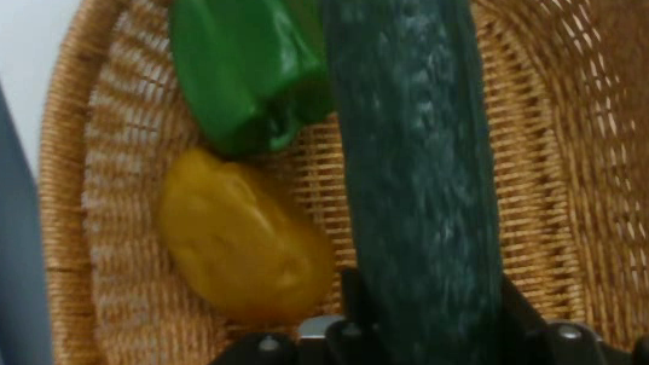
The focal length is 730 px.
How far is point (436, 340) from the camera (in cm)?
14.4
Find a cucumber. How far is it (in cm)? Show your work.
Position in the image: (404, 59)
Endpoints: (346, 163), (487, 141)
Apparent size = √((487 − 346)² + (163 − 141)²) = 143 px
Physical size ≈ 2.8 cm
Depth = focal length × physical size / apparent size = 730 × 2.8 / 143 = 14.3 cm
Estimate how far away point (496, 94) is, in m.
0.334
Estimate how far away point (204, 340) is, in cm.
35.3
